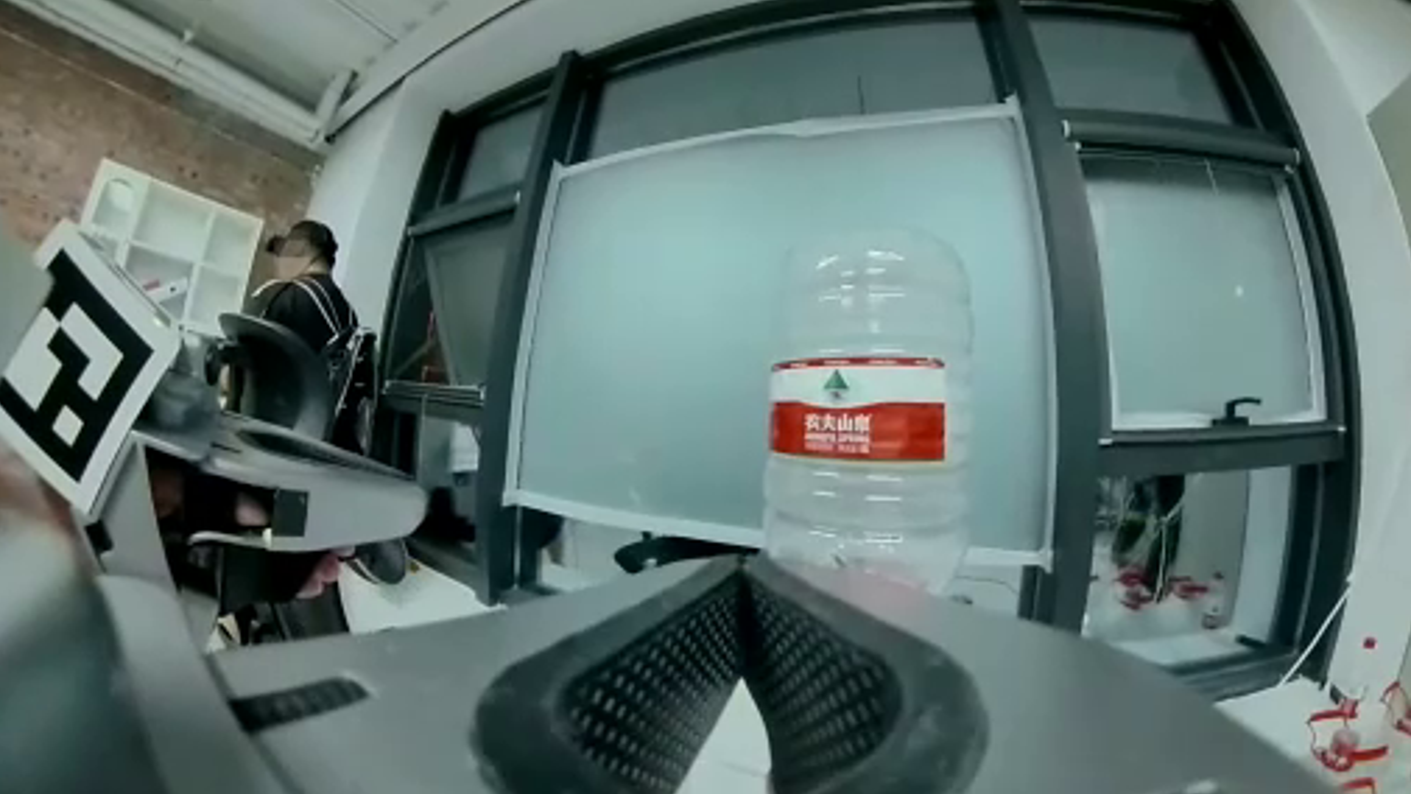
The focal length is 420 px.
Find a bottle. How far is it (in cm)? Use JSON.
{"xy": [867, 476], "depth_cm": 37.0}
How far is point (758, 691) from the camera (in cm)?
9.2
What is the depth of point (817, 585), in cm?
8.9
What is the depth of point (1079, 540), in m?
0.719
